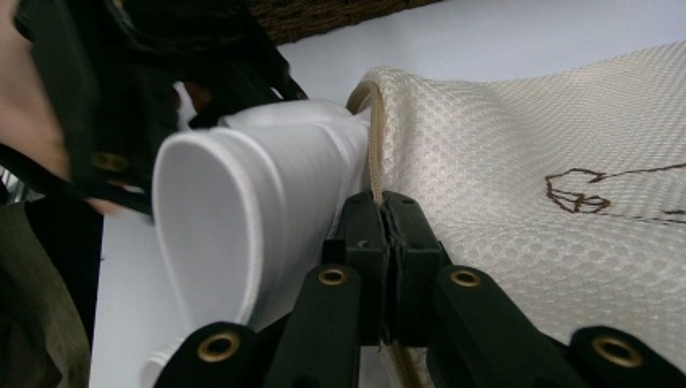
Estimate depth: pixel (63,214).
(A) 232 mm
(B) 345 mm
(B)
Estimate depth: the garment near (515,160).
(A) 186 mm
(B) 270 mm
(A)
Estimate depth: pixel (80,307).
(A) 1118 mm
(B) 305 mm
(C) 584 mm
(B)
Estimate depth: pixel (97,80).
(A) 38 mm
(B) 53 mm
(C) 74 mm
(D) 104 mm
(D)
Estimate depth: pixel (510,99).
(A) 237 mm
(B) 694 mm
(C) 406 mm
(A)
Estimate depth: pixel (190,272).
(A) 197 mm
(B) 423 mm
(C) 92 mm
(C)
